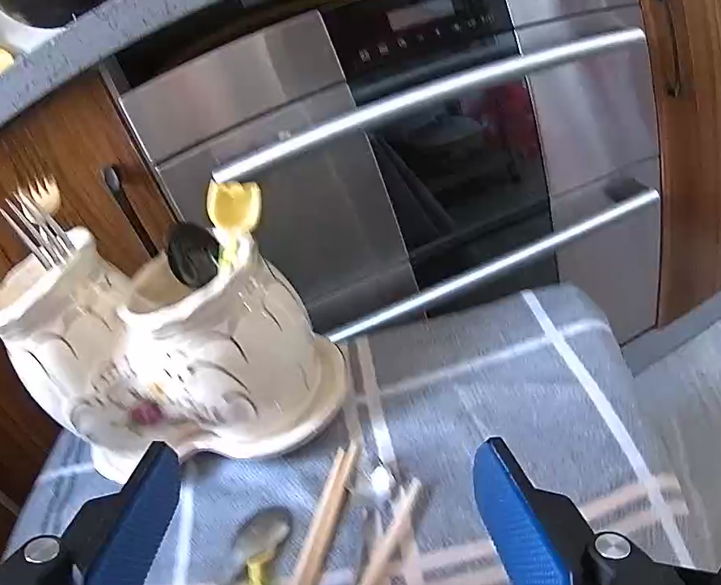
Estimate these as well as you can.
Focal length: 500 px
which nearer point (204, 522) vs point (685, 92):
point (204, 522)
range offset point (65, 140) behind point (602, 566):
0.33 m
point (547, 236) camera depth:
0.55 m
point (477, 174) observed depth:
0.53 m
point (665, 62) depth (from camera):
0.51 m
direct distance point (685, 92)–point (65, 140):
0.75 m
